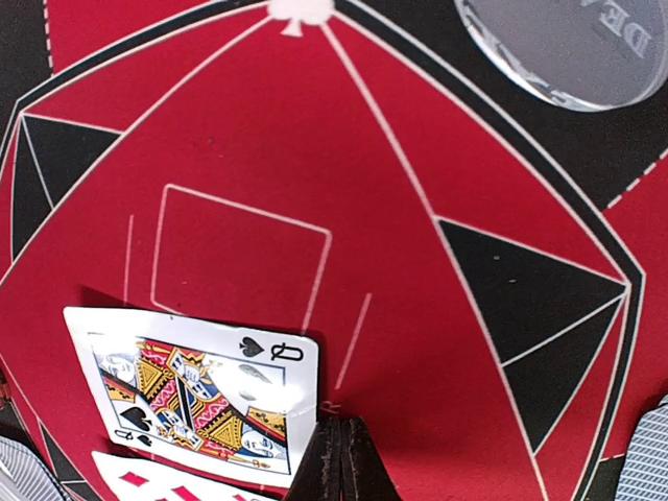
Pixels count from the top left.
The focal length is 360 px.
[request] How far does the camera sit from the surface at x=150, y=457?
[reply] 0.11 m
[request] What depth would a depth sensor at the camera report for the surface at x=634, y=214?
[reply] 0.07 m
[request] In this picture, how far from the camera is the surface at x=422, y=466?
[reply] 0.09 m
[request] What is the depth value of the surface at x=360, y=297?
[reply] 0.08 m
